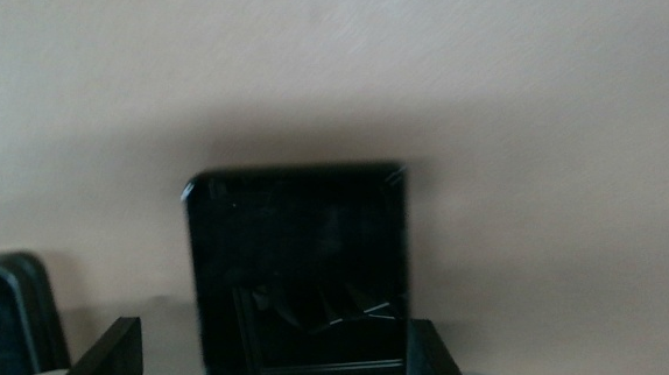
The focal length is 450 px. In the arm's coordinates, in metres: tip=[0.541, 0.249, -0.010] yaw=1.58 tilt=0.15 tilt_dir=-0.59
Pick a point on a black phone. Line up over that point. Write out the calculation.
Black phone: pixel (301, 270)
Where the gripper would land: (275, 329)
Gap right in the image ≈ 0.011 m
Gap up in the image ≈ 0.030 m
Image right, in the arm's axes = (cos(yaw), sin(yaw)) = (cos(1.58), sin(1.58)) = (-0.009, 1.000)
Image up, in the arm's axes = (-sin(yaw), cos(yaw)) = (-1.000, -0.009)
Move = gap right · image right + gap up · image up = 0.011 · (-0.009, 1.000) + 0.030 · (-1.000, -0.009) = (-0.030, 0.011) m
Target = tip + move = (0.541, 0.249) + (-0.030, 0.011) = (0.511, 0.260) m
Length of the move = √((-0.030)² + 0.011²) = 0.032 m
Lined up to begin with (within 0.02 m)? 0.032 ≥ 0.02, so no
